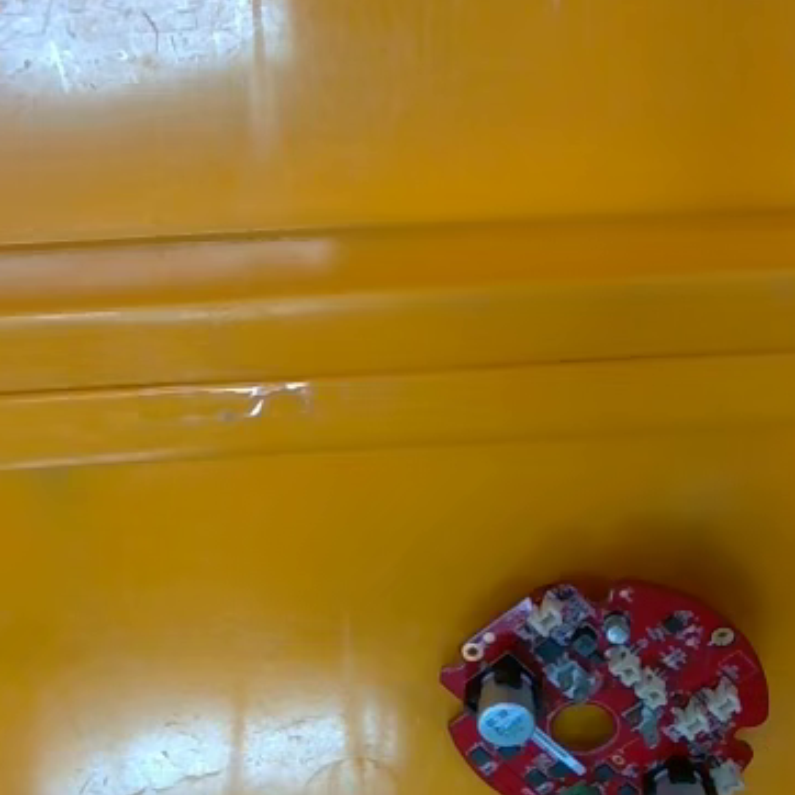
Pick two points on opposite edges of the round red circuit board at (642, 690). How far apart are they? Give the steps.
Physical size ≈ 9.0 cm
Edge pixels: (455, 742), (756, 659)
Size in pixels = √((756 - 455)² + (742 - 659)²) = 312 px
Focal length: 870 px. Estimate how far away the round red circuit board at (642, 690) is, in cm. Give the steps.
Depth = focal length · physical size / size in pixels = 870 · 9.0 / 312 = 25.1 cm
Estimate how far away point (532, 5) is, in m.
0.197
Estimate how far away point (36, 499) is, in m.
0.231
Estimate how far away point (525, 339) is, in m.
0.158
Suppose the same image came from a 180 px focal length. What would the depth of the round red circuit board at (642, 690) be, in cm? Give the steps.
Depth = focal length · physical size / size in pixels = 180 · 9.0 / 312 = 5.2 cm
